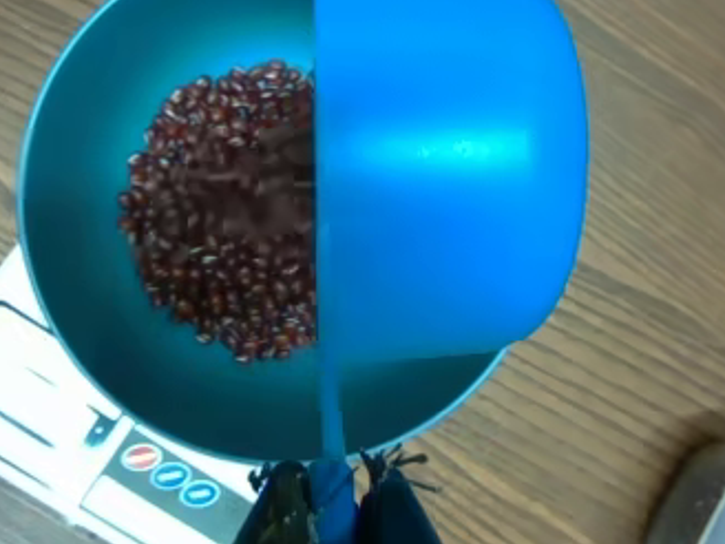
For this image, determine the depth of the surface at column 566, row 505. 35.4 cm
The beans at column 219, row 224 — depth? 27.0 cm
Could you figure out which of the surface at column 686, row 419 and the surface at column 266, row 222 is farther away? The surface at column 686, row 419
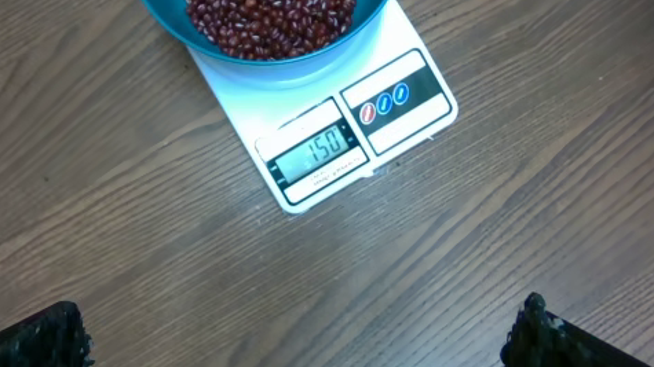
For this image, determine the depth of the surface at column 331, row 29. 29.8 cm
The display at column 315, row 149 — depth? 33.2 cm
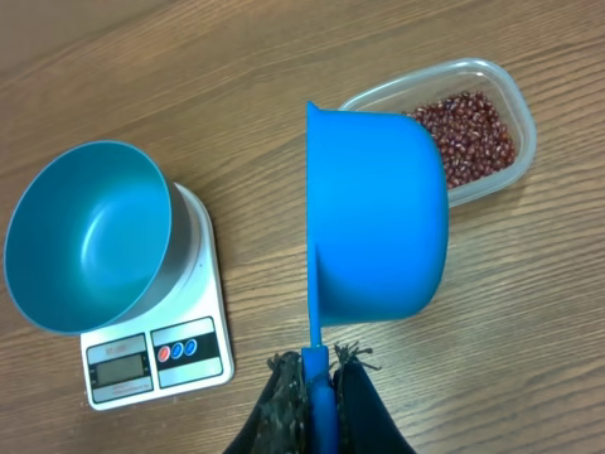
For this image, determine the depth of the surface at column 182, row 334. 39.8 cm
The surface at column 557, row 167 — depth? 35.5 cm
